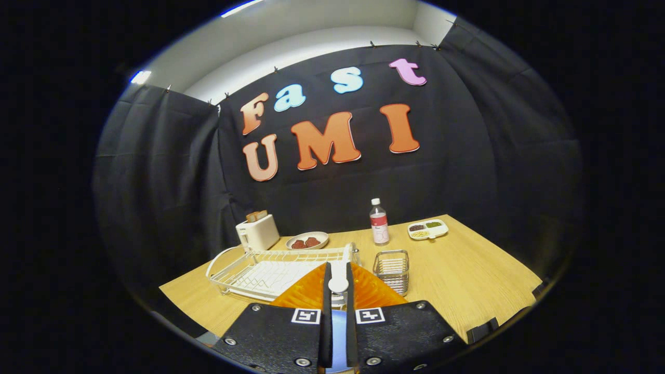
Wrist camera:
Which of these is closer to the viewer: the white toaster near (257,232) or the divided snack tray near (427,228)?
The divided snack tray sits closer.
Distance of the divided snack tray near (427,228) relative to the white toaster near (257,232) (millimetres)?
They're about 692 mm apart.
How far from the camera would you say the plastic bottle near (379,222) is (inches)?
Maybe 21.7 in.
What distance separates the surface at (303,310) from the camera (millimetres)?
About 64 mm from the camera.
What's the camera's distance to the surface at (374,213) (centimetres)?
Approximately 56.7 cm.
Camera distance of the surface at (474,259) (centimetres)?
I'd say 30.7 cm.
